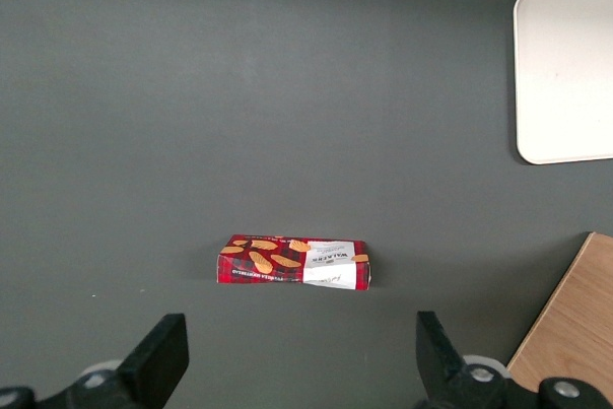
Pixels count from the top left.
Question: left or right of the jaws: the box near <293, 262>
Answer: left

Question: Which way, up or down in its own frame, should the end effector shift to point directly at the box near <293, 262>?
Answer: down

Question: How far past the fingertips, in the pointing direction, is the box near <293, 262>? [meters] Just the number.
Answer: 0.393

